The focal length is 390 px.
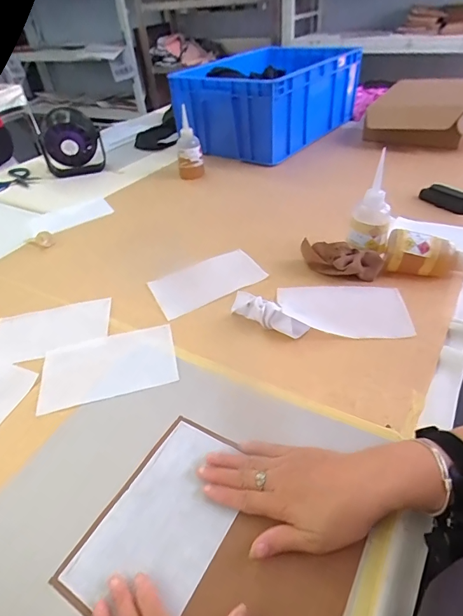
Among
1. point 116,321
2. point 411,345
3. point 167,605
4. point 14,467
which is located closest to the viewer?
point 167,605

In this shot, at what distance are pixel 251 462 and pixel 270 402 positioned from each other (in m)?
0.085

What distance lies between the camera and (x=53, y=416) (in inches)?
18.39

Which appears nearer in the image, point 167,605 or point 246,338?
point 167,605

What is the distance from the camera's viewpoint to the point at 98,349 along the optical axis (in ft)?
1.772

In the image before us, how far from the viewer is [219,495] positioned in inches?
14.68

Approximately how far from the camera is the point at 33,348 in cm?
54.9

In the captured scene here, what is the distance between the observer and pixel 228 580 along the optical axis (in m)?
0.323

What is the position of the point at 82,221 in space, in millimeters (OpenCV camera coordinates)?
(-326, -190, 848)

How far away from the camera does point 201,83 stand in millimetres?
960

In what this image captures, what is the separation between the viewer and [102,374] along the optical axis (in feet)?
1.655

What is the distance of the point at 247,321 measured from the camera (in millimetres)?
550

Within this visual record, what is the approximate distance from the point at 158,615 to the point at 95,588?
6.5 cm

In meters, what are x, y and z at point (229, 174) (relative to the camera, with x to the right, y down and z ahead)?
(-0.004, -0.334, 0.968)

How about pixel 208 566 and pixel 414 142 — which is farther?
pixel 414 142

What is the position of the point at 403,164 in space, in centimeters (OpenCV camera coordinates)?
(47.3, -39.6, 106.2)

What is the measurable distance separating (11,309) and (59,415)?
26.0 cm

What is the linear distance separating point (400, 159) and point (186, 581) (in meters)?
1.072

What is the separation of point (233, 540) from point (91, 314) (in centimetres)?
39.3

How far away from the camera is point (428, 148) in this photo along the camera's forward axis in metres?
1.006

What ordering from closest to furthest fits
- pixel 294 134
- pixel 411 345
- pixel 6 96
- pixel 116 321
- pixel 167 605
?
1. pixel 167 605
2. pixel 411 345
3. pixel 116 321
4. pixel 294 134
5. pixel 6 96

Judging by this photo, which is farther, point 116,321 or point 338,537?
point 116,321

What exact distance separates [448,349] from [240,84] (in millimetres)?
743
